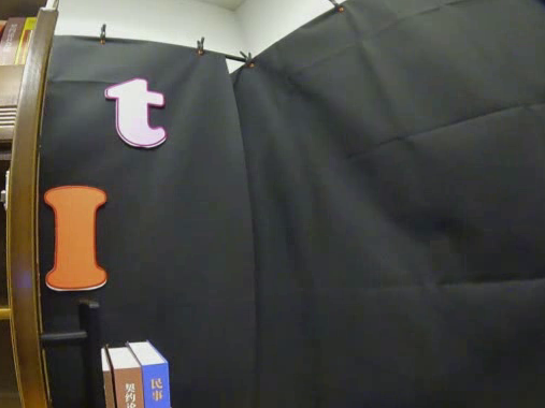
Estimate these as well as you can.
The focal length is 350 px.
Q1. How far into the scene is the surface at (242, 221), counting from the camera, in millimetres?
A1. Approx. 1123 millimetres.

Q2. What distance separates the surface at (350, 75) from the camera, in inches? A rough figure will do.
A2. Approx. 37 inches.

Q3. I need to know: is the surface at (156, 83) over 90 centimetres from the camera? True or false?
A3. True.

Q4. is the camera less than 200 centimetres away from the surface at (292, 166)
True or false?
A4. True.

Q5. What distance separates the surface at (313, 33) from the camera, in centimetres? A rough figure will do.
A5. Approx. 105 centimetres.

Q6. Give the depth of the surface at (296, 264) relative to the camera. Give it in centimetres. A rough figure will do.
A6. Approx. 100 centimetres.

